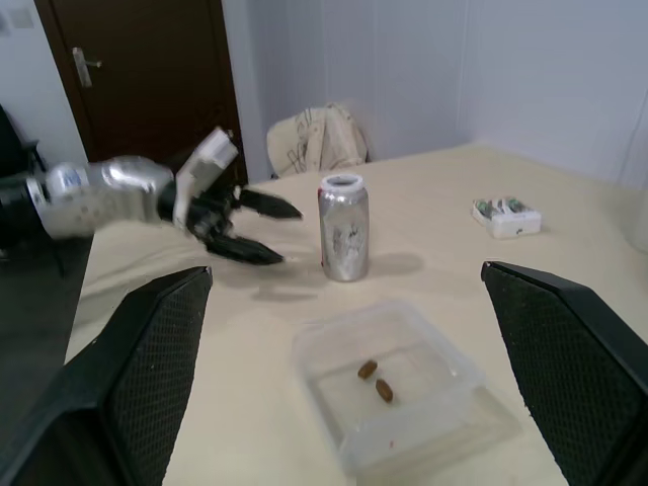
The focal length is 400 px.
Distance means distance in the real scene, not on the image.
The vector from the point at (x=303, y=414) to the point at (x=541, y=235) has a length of 38.6 cm.
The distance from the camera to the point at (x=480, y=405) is 28.5 cm.
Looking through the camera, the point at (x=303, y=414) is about 28.9 cm away.
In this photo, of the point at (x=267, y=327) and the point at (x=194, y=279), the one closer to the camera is the point at (x=194, y=279).
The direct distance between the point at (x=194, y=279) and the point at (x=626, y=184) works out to 76.0 cm.
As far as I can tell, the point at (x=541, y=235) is 50.3 cm from the camera.
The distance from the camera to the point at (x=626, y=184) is 63.4 cm.
